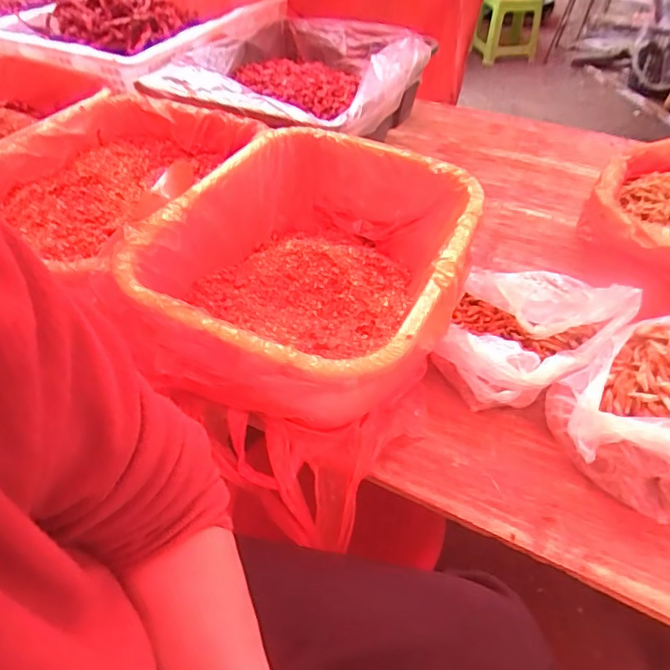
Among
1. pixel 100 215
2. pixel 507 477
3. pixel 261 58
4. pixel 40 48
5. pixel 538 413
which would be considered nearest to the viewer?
pixel 507 477

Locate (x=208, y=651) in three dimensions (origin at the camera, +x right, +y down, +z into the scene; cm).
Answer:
(-8.0, 20.1, 34.8)

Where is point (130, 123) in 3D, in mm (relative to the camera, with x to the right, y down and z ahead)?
(-315, -327, 831)

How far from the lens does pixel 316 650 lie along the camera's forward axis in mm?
378

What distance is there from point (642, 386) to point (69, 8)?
1158 millimetres

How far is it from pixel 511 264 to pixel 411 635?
1.729ft

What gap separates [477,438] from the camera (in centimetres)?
54.7

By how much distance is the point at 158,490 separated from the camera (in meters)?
0.344

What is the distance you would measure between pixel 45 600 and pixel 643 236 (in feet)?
2.182

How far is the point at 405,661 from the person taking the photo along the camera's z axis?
1.229 feet

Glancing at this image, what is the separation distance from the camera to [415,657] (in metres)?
0.375

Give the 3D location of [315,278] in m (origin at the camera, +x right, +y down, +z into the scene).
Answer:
(-0.023, -0.069, 0.649)

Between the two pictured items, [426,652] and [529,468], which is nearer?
[426,652]

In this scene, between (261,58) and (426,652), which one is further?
(261,58)

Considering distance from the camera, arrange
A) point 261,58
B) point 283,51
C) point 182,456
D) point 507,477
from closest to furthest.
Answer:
point 182,456, point 507,477, point 261,58, point 283,51

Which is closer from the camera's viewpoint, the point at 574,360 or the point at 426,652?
the point at 426,652

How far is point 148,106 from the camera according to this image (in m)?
0.827

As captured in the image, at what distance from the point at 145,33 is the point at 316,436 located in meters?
0.869

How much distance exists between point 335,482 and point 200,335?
193 mm

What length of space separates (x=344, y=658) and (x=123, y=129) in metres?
0.778

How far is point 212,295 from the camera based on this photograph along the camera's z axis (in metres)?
0.632

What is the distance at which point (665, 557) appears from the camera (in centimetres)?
46.4

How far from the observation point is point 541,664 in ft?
1.302
